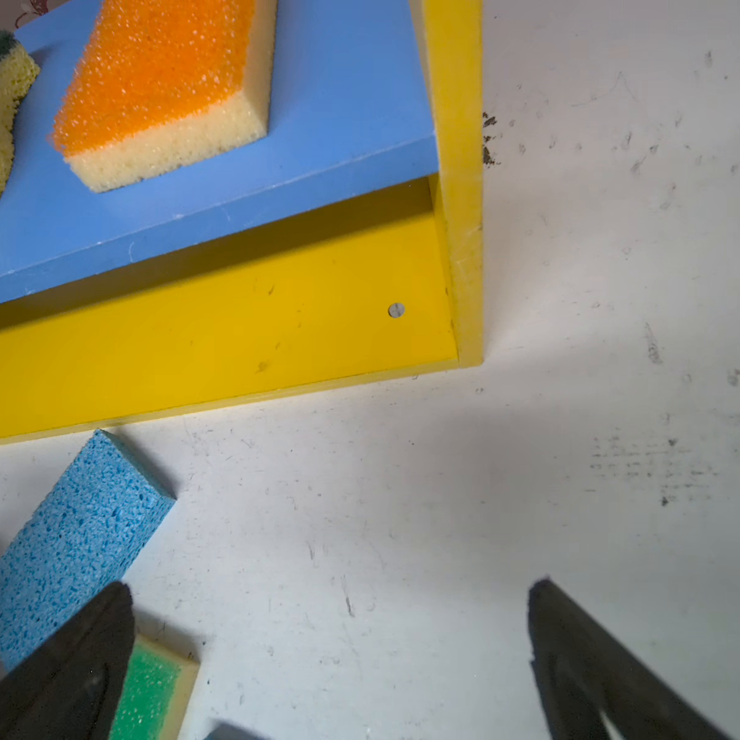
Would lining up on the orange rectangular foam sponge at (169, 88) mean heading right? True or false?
False.
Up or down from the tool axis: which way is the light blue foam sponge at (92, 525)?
Down.
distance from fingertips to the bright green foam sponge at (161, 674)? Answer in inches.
6.4 in.
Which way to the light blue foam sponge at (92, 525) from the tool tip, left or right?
Left.
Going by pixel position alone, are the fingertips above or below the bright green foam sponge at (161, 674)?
Above.
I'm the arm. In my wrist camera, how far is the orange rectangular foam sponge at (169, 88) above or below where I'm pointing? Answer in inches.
Up by 3.9 in.
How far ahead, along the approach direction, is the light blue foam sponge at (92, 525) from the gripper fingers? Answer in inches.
4.8 in.
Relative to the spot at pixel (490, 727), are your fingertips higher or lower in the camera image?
Higher.
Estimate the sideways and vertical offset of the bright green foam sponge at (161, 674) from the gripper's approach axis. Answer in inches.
Left by 3.2 in / down by 5.1 in.
